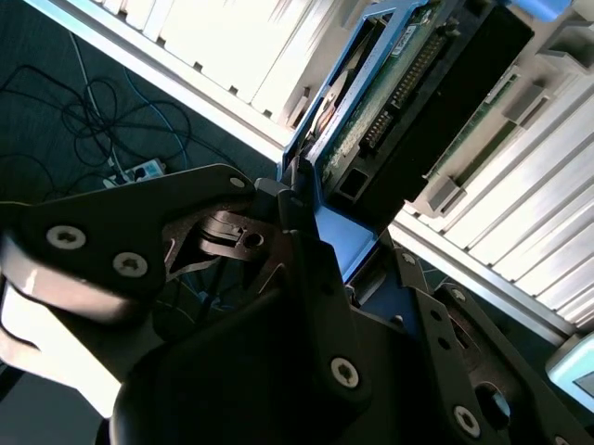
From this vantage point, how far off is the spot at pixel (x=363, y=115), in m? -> 0.133 m
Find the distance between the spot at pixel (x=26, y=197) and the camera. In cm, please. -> 137.0 cm
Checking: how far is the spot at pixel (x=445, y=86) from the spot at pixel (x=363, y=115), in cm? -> 3.2 cm
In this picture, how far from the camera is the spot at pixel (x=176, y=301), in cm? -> 159.6 cm
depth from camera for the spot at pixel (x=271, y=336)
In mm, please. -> 75 mm
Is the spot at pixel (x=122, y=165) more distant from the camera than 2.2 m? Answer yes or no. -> no
